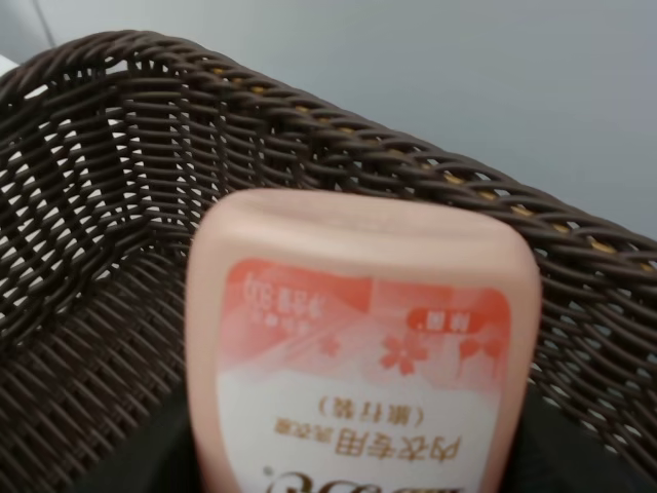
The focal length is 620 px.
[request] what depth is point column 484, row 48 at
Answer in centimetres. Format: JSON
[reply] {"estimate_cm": 27.5}
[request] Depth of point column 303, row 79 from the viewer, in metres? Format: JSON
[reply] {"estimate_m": 0.334}
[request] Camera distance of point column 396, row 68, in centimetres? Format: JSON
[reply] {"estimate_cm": 30.3}
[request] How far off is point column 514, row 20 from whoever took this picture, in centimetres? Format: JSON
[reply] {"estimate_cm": 26.0}
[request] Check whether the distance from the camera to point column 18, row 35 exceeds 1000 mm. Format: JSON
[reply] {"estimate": false}
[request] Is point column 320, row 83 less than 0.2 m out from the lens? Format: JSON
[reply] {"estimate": false}
